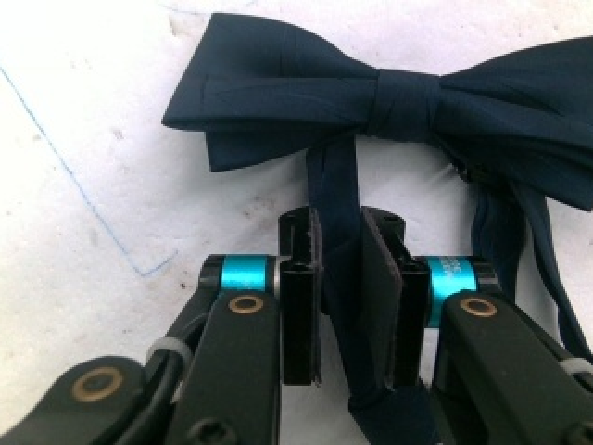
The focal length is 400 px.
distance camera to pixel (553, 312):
0.113 m
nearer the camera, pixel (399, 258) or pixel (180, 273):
Pixel (399, 258)
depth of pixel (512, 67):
0.089 m
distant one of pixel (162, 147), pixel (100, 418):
Pixel (162, 147)
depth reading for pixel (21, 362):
0.122 m
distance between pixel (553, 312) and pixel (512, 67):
0.069 m
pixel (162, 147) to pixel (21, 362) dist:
0.079 m
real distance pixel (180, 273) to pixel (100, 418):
0.073 m
